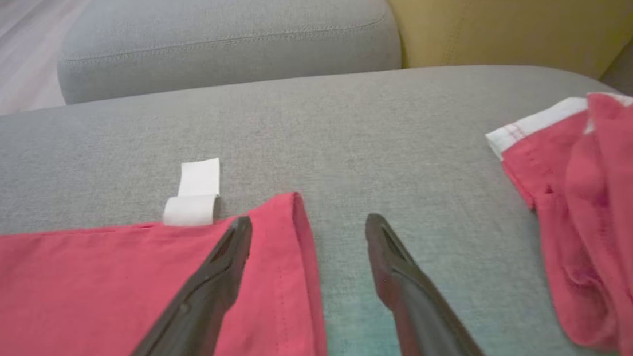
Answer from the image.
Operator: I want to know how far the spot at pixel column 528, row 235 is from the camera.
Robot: 6 inches
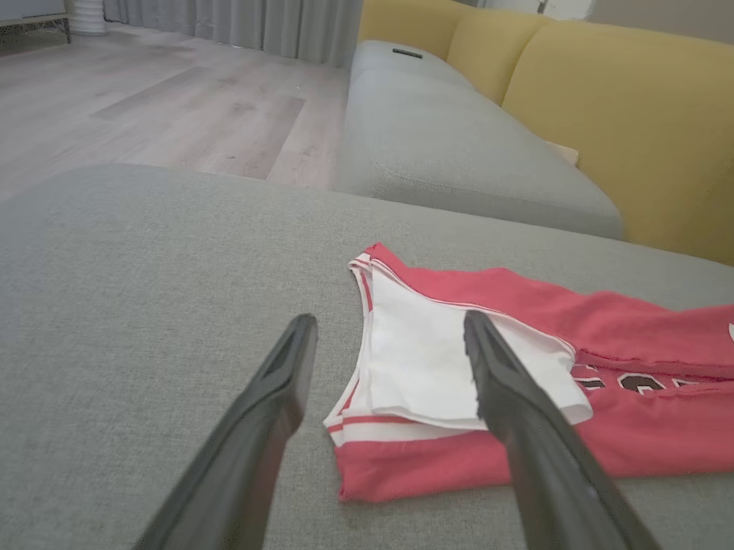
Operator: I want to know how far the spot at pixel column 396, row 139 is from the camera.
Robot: 30 inches
